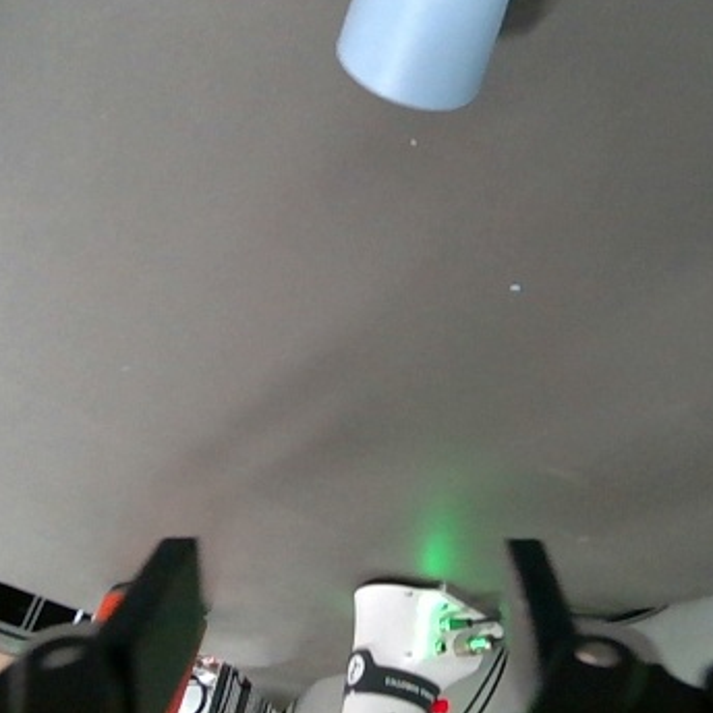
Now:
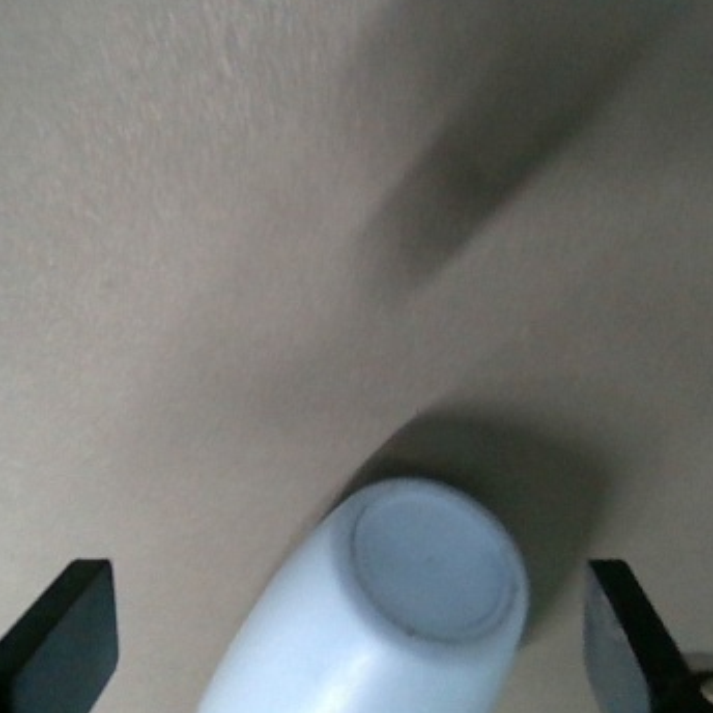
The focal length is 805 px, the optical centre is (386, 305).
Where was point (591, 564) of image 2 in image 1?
on the gripper
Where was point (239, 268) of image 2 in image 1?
out of view
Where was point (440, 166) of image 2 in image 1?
out of view
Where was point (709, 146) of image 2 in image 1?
out of view
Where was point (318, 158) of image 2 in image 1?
out of view
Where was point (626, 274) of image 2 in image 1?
out of view
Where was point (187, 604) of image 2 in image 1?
out of view
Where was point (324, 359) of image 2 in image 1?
out of view
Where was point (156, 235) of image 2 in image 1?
out of view
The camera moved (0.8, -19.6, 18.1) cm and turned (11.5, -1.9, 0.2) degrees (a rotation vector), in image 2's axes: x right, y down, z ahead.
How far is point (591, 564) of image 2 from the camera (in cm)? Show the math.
In image 1: it moves with the camera, so can't triangulate
Depth: about 14.5 cm
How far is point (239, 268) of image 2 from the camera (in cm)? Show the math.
In image 1: out of view, so can't triangulate
Depth: about 18.7 cm
